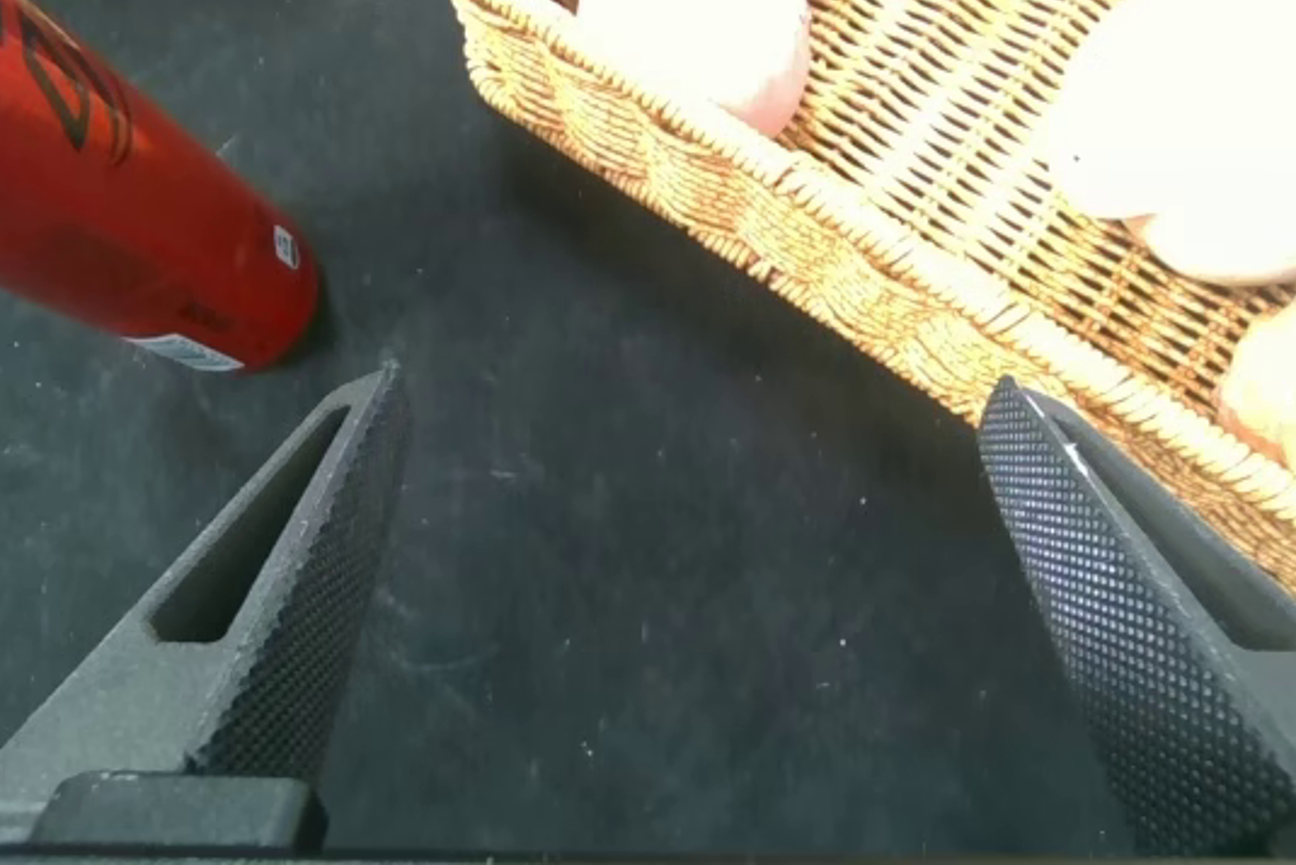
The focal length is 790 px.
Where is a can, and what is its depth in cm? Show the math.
Position in the image: (73, 199)
Opposite edges: (31, 299), (121, 79)
Apparent size = sqrt((121 - 31)^2 + (299 - 79)^2) = 238 px
Physical size ≈ 5.1 cm
Depth = focal length * physical size / apparent size = 790 * 5.1 / 238 = 16.9 cm
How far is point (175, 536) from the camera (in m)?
0.241
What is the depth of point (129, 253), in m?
0.175
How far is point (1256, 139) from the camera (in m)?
0.180
